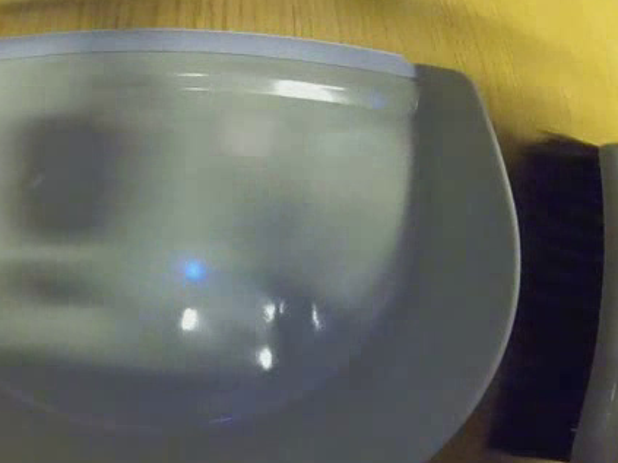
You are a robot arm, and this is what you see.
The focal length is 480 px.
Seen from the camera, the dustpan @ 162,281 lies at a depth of 14 cm.
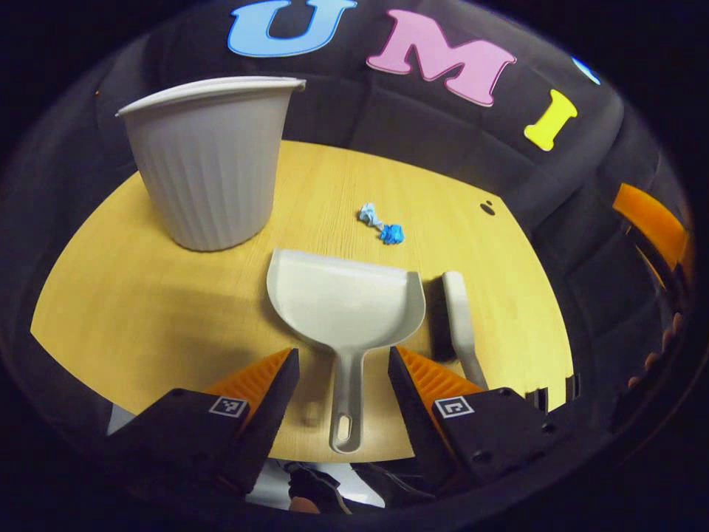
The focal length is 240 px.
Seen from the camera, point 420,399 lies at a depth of 9 cm.
